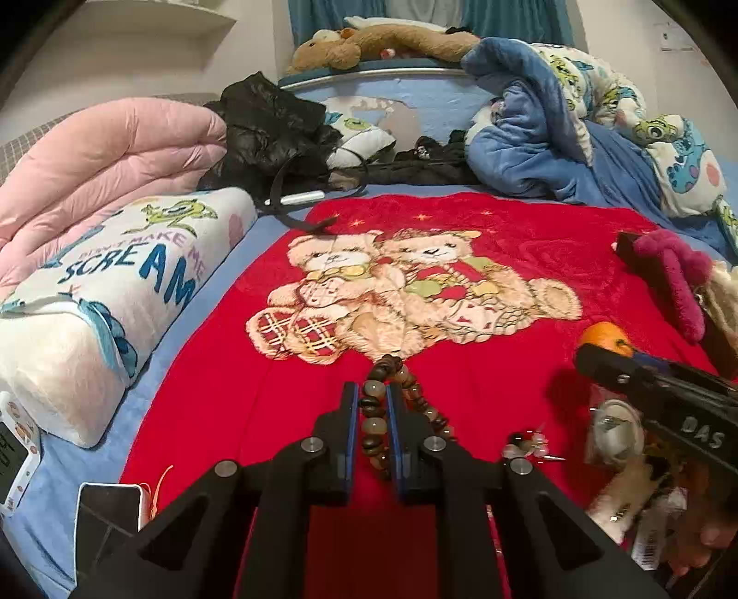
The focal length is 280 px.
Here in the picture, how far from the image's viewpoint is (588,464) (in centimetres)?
11.4

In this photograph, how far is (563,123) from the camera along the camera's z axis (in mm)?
503

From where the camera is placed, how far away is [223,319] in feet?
0.84

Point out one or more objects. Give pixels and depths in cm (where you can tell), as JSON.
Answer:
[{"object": "tangerine", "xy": [604, 333], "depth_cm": 12.3}, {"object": "brown bead bracelet", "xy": [417, 406]}, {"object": "magenta plush", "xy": [677, 281]}, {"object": "red teddy-bear blanket", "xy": [507, 382], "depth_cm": 17.7}, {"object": "phone", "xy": [107, 512]}, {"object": "printed pillow", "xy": [114, 295]}]

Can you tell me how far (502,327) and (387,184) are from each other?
2.397ft

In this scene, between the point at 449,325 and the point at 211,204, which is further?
the point at 211,204

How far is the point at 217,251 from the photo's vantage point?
1.331ft

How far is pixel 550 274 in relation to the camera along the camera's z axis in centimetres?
30.0

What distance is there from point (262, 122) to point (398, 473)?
2.997 feet

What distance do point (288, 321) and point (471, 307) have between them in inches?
6.70

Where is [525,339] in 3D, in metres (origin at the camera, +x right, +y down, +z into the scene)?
(0.131, 0.020, 0.210)

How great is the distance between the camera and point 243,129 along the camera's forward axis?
2.035 ft

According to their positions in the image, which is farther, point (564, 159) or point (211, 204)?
point (564, 159)

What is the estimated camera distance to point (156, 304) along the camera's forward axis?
0.25 meters

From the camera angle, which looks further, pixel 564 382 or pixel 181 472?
pixel 564 382

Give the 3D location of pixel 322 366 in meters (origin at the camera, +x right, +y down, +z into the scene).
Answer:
(-0.034, 0.037, 0.202)

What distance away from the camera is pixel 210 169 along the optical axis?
625 mm

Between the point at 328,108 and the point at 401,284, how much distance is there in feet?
3.78
